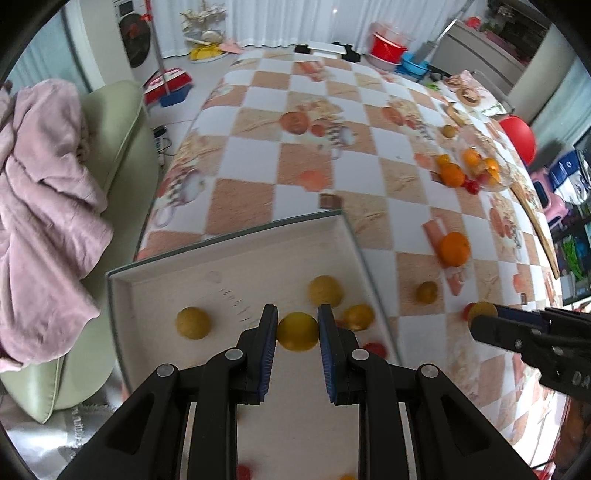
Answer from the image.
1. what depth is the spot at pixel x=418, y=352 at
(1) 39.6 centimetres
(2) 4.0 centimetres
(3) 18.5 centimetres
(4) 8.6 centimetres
3
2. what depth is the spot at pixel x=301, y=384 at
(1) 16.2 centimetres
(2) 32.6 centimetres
1
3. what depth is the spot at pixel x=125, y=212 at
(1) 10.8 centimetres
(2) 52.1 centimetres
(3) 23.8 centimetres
2
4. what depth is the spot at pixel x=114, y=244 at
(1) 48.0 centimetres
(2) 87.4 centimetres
1
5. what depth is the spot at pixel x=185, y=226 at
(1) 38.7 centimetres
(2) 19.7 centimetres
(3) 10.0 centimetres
2
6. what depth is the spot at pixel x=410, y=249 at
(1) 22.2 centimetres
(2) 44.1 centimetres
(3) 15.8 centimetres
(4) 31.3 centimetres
1
